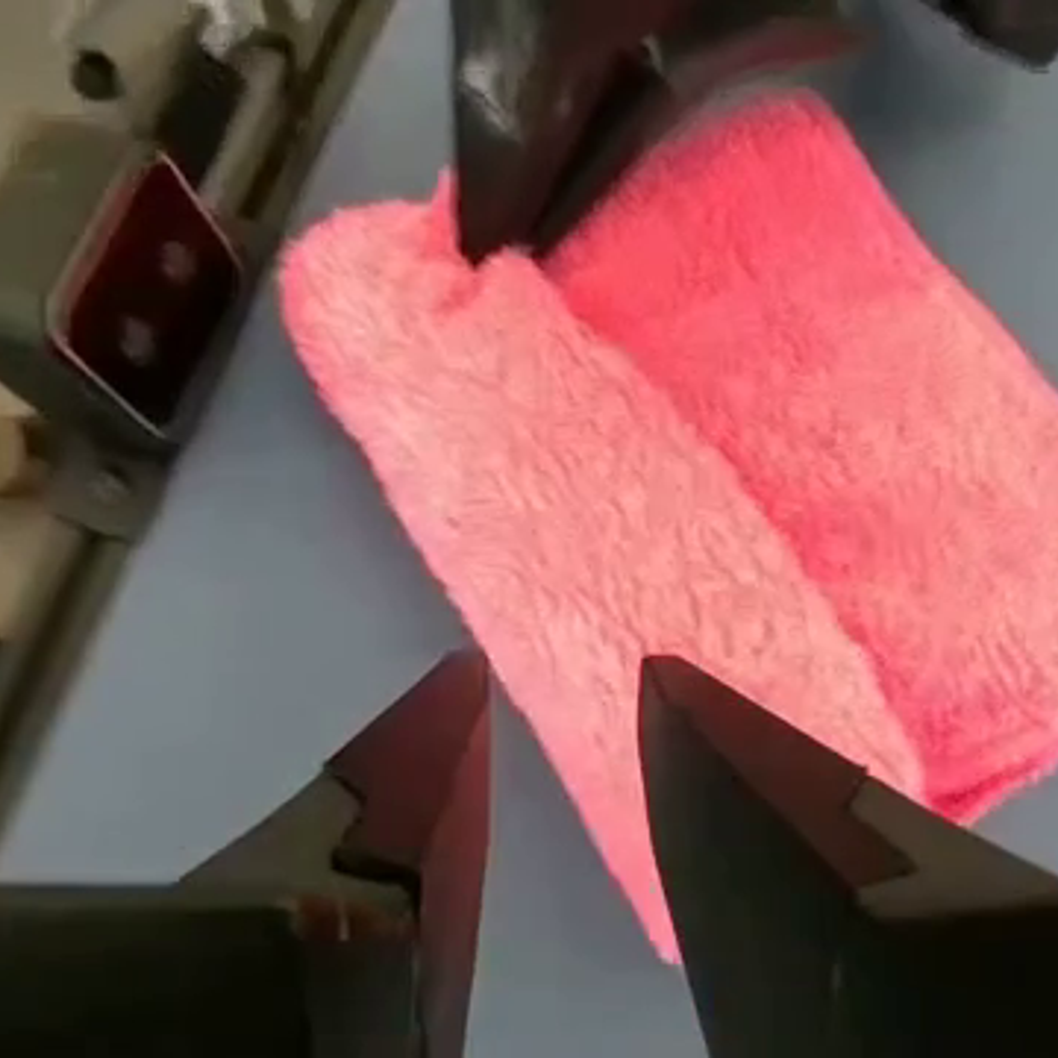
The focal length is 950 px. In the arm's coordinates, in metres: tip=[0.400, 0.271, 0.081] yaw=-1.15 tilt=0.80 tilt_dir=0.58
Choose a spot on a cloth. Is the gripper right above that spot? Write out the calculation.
Cloth: at (1038, 586)
Going straight down, the gripper lands at: (578, 771)
Error right in the image ≈ 0.080 m
Error up in the image ≈ 0.031 m
Image right, in the arm's axes = (cos(yaw), sin(yaw)) = (cos(-1.15), sin(-1.15)) = (0.408, -0.913)
Image up, in the arm's axes = (-sin(yaw), cos(yaw)) = (0.913, 0.408)
Move = error right × image right + error up × image up = 0.080 × (0.408, -0.913) + 0.031 × (0.913, 0.408) = (0.061, -0.060) m
Target = tip + move = (0.400, 0.271) + (0.061, -0.060) = (0.461, 0.211) m
Length of the move = √(0.061² + (-0.060)²) = 0.086 m
Lined up (within 0.02 m)? 0.086 ≥ 0.02, so no
